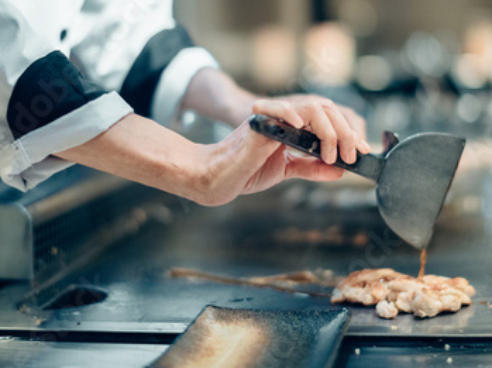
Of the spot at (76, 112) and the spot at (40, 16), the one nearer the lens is the spot at (76, 112).
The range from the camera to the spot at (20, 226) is 120 centimeters.
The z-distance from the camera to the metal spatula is 108 centimeters.
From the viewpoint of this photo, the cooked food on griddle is 116 centimeters away.
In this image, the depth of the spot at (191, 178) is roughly 104 centimeters.
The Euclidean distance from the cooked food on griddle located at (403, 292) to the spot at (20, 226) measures 45 centimeters.
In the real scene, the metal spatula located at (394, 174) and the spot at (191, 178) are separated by 22 centimeters, point to point.
